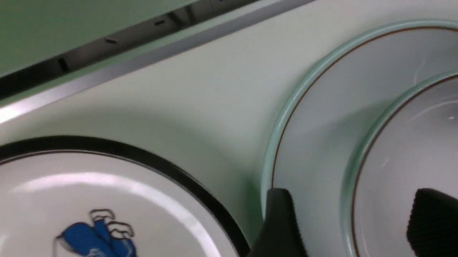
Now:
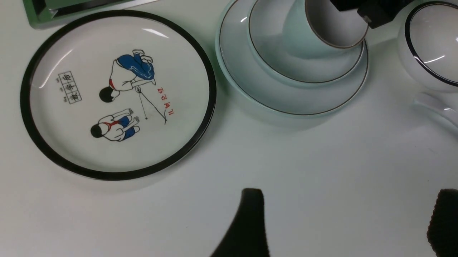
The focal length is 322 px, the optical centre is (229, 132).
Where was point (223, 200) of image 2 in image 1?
out of view
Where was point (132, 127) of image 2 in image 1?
out of view
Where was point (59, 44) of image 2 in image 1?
out of view
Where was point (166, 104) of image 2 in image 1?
out of view
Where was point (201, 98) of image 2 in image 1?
out of view
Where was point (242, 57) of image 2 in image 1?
[332, 227]
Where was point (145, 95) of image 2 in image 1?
out of view
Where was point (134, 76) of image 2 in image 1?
out of view
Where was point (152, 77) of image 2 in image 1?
out of view
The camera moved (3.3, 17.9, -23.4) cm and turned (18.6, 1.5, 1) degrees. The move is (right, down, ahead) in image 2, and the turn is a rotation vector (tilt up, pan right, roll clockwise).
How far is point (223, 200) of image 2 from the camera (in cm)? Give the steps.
Same point in image 1: out of view, so can't triangulate
Estimated depth ≈ 32.3 cm
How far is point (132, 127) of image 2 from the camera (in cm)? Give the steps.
Same point in image 1: out of view, so can't triangulate
Estimated depth ≈ 33.0 cm
